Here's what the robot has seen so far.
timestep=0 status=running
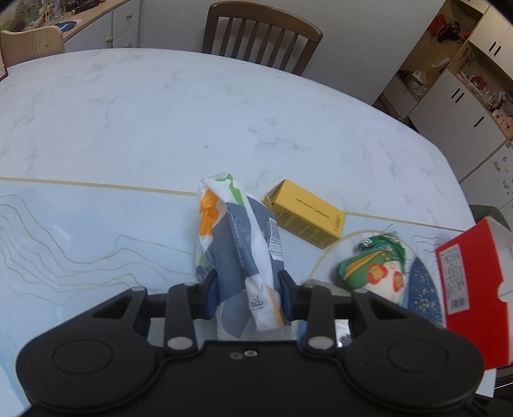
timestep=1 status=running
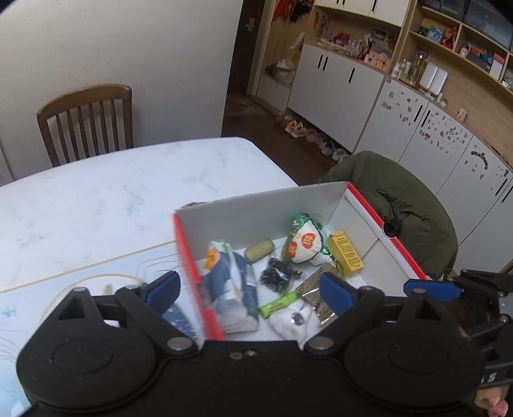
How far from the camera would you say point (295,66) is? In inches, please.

88.3 inches

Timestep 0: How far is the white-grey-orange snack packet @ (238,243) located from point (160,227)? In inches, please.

4.0 inches

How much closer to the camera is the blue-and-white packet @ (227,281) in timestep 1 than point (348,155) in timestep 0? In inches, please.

2.6 inches

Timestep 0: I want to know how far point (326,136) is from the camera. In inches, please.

12.8 inches

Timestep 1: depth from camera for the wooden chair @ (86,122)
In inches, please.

32.4 inches

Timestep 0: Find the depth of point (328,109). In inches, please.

14.5 inches

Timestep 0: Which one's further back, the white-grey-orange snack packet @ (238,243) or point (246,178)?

point (246,178)

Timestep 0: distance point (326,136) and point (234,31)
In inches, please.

29.6 inches

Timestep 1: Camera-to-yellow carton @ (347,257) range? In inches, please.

14.0 inches

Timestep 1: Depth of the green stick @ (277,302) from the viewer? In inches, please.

11.8 inches

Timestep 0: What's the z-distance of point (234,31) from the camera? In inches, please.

28.4 inches

